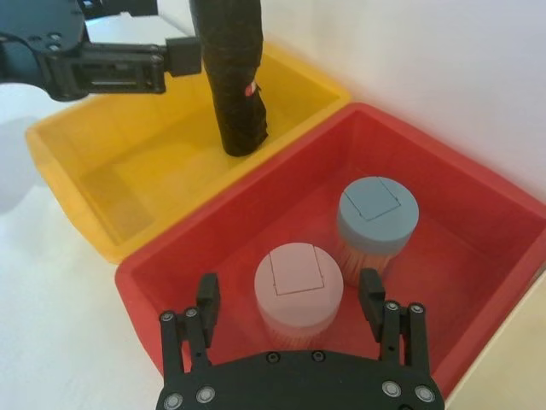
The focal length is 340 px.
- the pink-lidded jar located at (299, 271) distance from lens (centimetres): 19.4
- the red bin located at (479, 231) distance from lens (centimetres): 26.4
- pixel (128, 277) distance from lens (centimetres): 21.0
